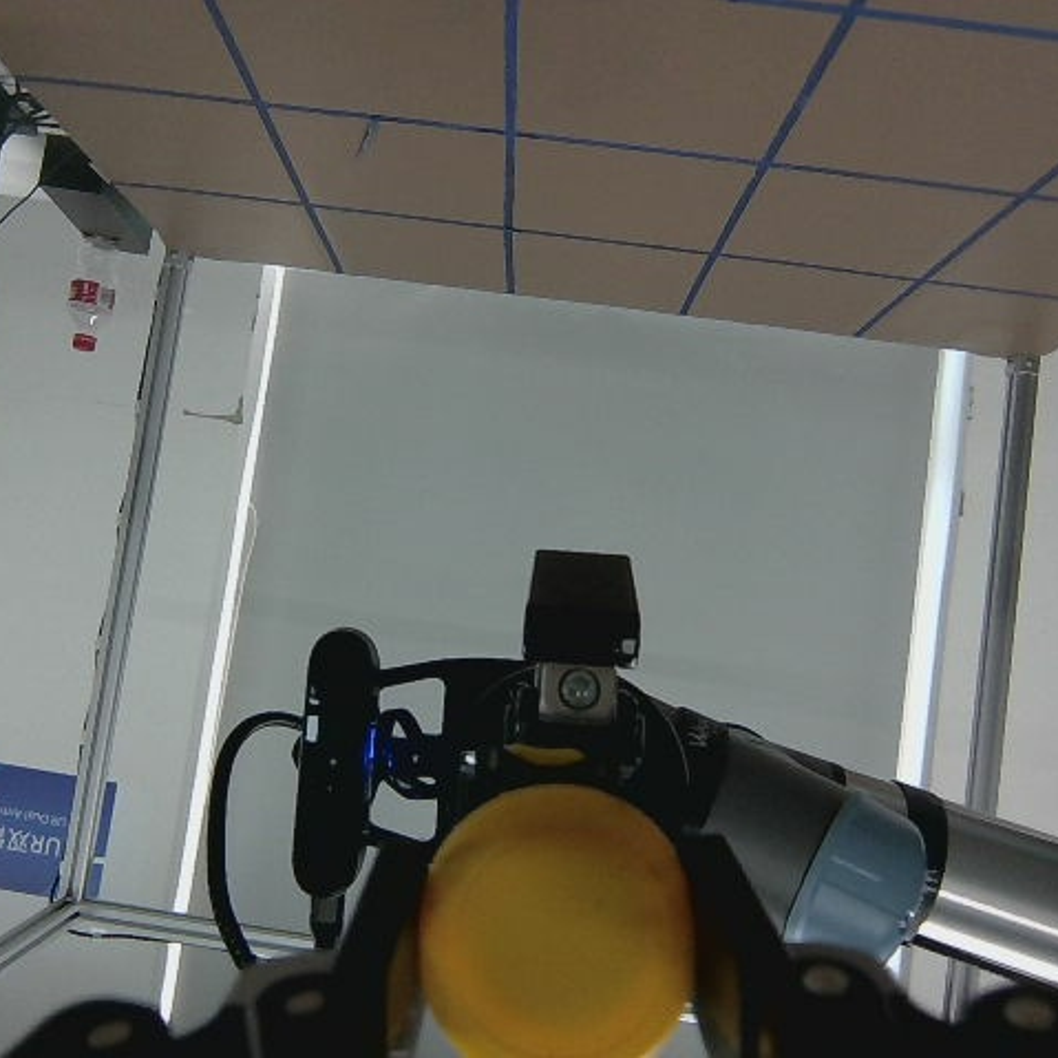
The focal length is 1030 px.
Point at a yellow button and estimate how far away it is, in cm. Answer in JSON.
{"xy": [553, 915], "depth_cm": 14.4}
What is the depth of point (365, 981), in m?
0.118
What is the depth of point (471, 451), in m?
2.509
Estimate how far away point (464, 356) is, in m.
2.519
